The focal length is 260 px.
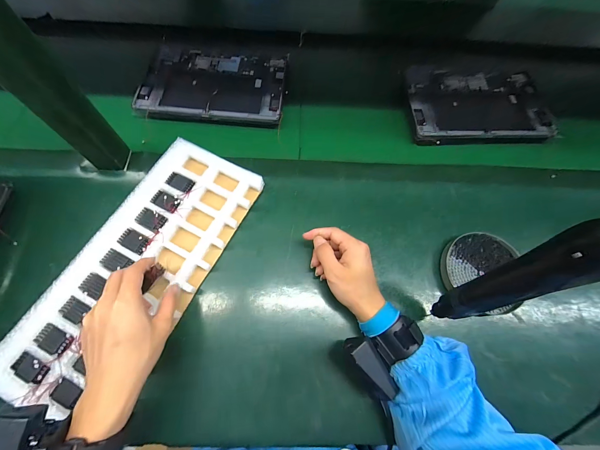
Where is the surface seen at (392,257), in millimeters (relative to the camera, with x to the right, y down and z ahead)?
(137, 48, 386)

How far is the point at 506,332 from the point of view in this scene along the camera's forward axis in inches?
13.90

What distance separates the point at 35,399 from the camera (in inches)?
11.16

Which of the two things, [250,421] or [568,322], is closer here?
[250,421]

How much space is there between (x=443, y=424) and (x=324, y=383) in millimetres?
130

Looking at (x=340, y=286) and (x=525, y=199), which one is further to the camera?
(x=525, y=199)

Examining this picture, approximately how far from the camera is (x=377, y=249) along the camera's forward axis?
0.39 metres

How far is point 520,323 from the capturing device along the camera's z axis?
360mm

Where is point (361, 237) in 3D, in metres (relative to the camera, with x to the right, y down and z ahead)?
(0.094, 0.019, 0.394)

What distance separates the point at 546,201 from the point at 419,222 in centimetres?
31.3

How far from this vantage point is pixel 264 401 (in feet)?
1.01

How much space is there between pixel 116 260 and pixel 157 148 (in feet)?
0.62

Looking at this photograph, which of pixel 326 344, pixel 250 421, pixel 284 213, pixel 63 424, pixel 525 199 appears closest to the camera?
pixel 63 424

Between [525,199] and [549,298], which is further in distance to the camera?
[525,199]

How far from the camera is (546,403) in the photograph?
32.5cm

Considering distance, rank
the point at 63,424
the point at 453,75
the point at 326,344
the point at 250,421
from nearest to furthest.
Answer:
1. the point at 63,424
2. the point at 250,421
3. the point at 326,344
4. the point at 453,75

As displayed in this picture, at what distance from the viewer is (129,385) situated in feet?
0.77

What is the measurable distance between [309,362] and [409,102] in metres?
0.47

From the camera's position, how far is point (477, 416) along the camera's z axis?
258 mm

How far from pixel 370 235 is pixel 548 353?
27.7cm

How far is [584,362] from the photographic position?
0.34m

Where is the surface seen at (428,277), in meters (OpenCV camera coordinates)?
(0.186, 0.075, 0.377)

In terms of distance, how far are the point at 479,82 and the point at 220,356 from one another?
65.8 cm
